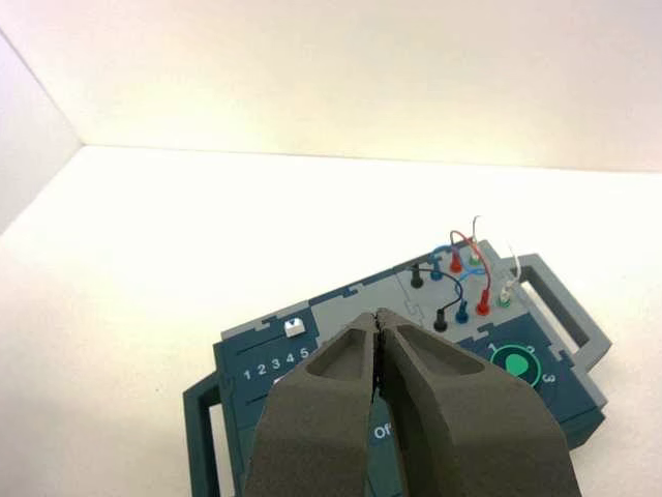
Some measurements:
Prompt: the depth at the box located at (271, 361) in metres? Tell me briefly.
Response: Looks like 0.447 m.

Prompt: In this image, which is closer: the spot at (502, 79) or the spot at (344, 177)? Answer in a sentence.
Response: The spot at (502, 79) is closer.

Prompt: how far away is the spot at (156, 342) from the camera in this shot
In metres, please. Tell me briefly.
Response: Looks like 0.600 m.

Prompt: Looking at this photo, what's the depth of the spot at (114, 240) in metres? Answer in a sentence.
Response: I'd say 0.754 m.

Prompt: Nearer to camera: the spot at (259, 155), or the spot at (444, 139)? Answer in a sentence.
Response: The nearer one is the spot at (444, 139).

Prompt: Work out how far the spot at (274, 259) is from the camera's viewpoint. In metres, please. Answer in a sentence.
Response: The depth is 0.653 m.

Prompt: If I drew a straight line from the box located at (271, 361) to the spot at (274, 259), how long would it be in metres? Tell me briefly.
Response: Close to 0.229 m.

